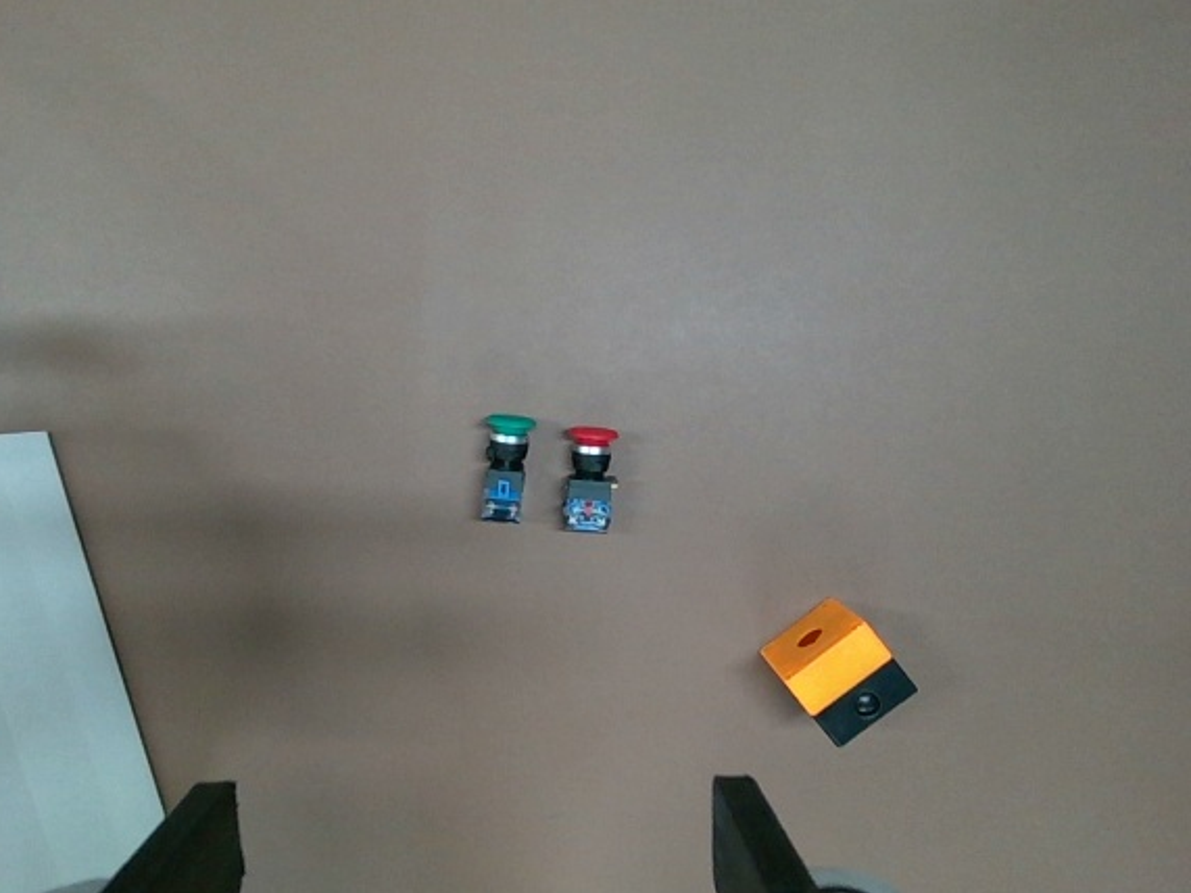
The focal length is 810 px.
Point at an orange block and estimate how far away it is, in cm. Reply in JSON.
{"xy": [827, 652], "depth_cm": 57.3}
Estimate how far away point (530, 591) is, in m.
0.65
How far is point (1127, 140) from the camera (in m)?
0.59
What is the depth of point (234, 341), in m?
0.63
